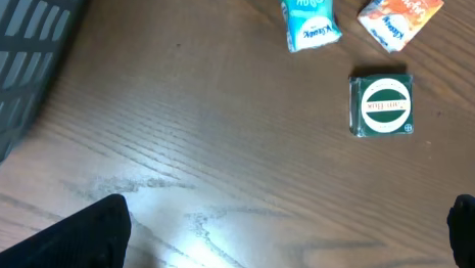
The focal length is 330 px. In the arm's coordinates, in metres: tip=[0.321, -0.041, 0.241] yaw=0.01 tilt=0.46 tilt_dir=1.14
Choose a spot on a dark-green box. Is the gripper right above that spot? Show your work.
Dark-green box: at (380, 92)
Going straight down, the gripper lands at: (234, 120)
Offset right in the picture ≈ 0.146 m
Offset up in the picture ≈ 0.031 m
Picture right, in the arm's axes = (cos(yaw), sin(yaw)) = (cos(0.01), sin(0.01)) = (1.000, 0.010)
Picture up, in the arm's axes = (-sin(yaw), cos(yaw)) = (-0.010, 1.000)
Move = offset right * picture right + offset up * picture up = 0.146 * (1.000, 0.010) + 0.031 * (-0.010, 1.000) = (0.146, 0.032) m
Goal = tip + move = (0.321, -0.041) + (0.146, 0.032) = (0.467, -0.009) m
Length of the move = sqrt(0.146^2 + 0.032^2) = 0.149 m
Lined up (within 0.02 m)? 0.149 >= 0.02, so no
